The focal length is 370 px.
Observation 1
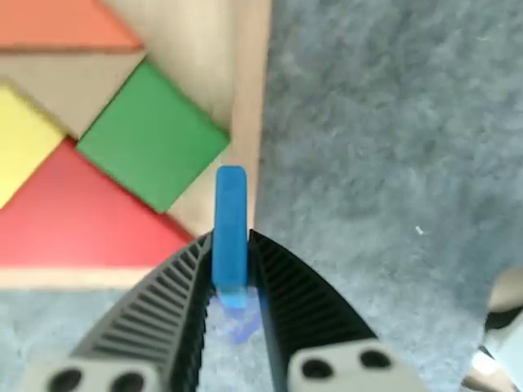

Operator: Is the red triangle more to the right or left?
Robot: Left
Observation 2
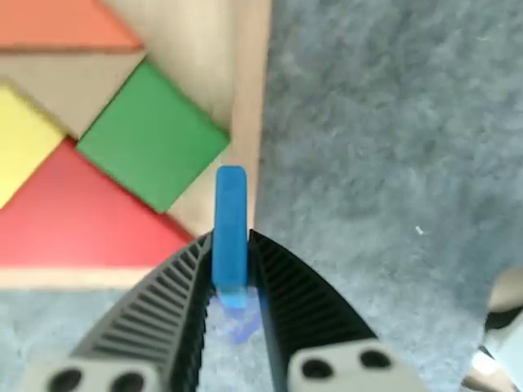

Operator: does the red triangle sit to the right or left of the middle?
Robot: Left
